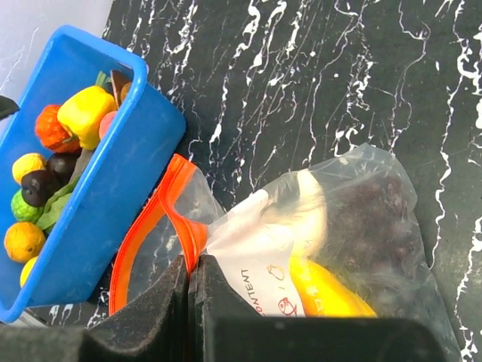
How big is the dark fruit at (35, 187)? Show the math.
Real span ~ 6.2 cm
Opposite edges: (24, 201), (49, 172)
Span in the image = sqrt((49 - 24)**2 + (201 - 172)**2) = 38 px
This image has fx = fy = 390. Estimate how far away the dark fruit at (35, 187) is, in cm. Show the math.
Depth = focal length * real span / span in the image = 390 * 6.2 / 38 = 63.6 cm
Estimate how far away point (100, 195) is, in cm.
49.9
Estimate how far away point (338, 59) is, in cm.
43.7
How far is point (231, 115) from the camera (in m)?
0.519
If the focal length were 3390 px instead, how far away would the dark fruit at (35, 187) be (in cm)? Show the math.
Depth = focal length * real span / span in the image = 3390 * 6.2 / 38 = 553.1 cm
